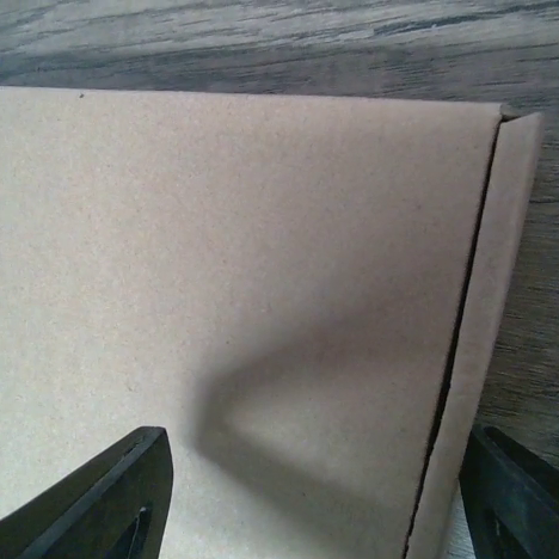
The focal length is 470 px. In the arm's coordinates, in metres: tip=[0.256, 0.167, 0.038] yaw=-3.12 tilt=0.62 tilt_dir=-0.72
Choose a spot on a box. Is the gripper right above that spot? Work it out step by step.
Box: at (266, 277)
Going straight down, the gripper lands at: (316, 454)
Gap right in the image ~ -0.011 m
Gap up in the image ~ 0.036 m
Image right, in the arm's axes = (cos(yaw), sin(yaw)) = (cos(-3.12), sin(-3.12)) = (-1.000, -0.022)
Image up, in the arm's axes = (-sin(yaw), cos(yaw)) = (0.022, -1.000)
Move = gap right * image right + gap up * image up = -0.011 * (-1.000, -0.022) + 0.036 * (0.022, -1.000) = (0.012, -0.036) m
Target = tip + move = (0.256, 0.167) + (0.012, -0.036) = (0.268, 0.131) m
Length of the move = sqrt(0.012**2 + (-0.036)**2) = 0.038 m
Lined up (within 0.02 m)? 0.038 >= 0.02, so no
